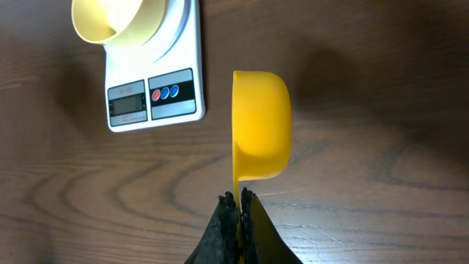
With the camera as the reference point, is the white scale at x=154, y=88 farther or closer than the yellow scoop at x=261, y=110?
Farther
Horizontal direction for moving the yellow scoop at x=261, y=110 to the pale yellow bowl at x=113, y=22? (left/right)
Left
Relative to where the yellow scoop at x=261, y=110 is, is the pale yellow bowl at x=113, y=22 farther from the lens or closer to it?
Farther
Which way, right or left, should the white scale at x=154, y=88 be shifted to be centred horizontally in the image?
Right
To put the pale yellow bowl at x=113, y=22 at the yellow scoop at x=261, y=110, which way in the frame must it move? Answer with up or down.
Down
in the photo, does the white scale at x=154, y=88 have to go down or up to get to the pale yellow bowl at x=113, y=22?
Up
